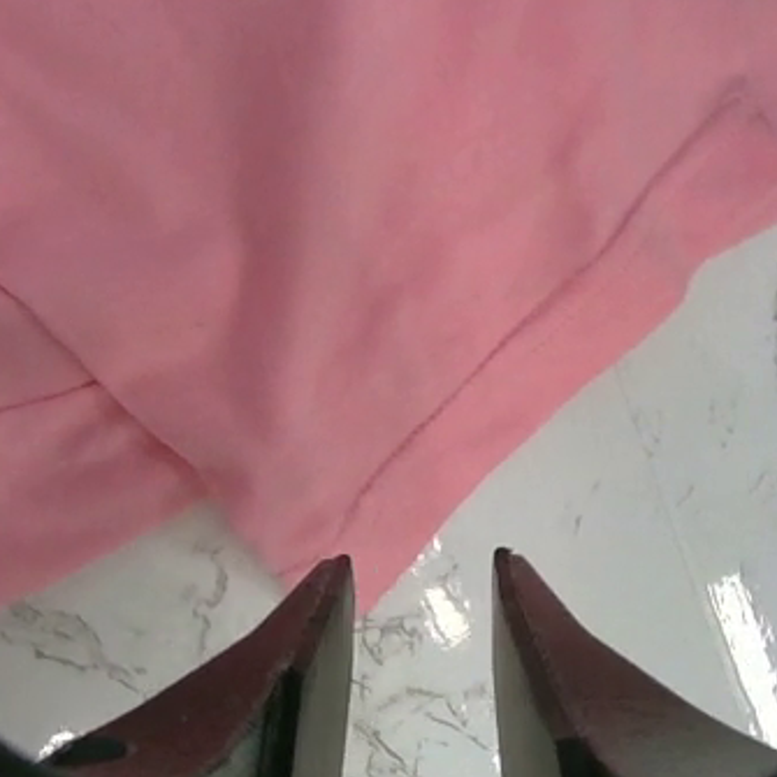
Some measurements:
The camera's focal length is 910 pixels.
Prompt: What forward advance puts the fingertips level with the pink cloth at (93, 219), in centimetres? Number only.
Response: 6.9

